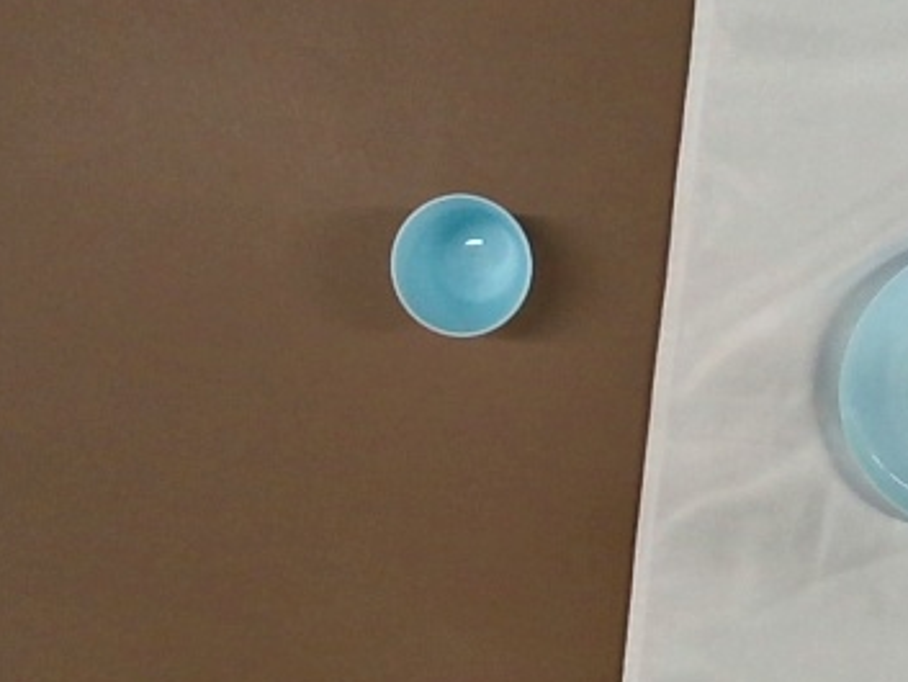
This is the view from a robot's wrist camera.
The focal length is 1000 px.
> Determine the physical width of the blue cup. [cm] Leave out the unit.
8.6
